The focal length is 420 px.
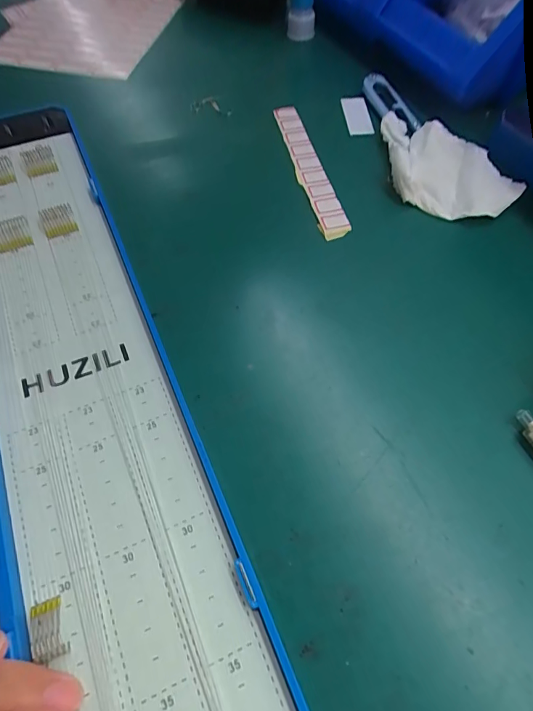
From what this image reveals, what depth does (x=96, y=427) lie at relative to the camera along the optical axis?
0.641 feet

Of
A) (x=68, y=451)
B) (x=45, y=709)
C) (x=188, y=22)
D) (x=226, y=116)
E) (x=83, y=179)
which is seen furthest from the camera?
(x=188, y=22)

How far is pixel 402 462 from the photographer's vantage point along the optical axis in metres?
0.191

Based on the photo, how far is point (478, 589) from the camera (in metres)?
0.165

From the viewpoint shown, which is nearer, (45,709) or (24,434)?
(45,709)

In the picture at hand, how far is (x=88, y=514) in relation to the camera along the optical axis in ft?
0.579

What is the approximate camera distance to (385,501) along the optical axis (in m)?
0.182

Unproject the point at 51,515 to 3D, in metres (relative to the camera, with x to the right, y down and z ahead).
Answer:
(-0.092, 0.068, 0.176)

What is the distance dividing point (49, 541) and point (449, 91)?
0.376 metres

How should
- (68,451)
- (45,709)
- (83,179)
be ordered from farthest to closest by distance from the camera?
(83,179)
(68,451)
(45,709)

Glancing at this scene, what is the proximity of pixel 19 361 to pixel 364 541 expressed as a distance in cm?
18.8

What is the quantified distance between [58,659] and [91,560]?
33 millimetres

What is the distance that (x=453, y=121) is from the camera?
32.5cm

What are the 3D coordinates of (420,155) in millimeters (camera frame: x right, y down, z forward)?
(101, -130, 277)

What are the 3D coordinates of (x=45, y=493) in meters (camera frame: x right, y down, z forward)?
(-0.097, 0.061, 0.180)

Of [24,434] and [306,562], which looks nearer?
[306,562]

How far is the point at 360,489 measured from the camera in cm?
18.5

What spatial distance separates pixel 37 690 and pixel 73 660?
1.5cm

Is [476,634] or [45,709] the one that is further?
[476,634]

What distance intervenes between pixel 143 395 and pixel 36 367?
58 millimetres

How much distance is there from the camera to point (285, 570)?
0.169 meters

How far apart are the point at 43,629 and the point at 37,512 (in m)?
0.045

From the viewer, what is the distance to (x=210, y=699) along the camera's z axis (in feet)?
0.469
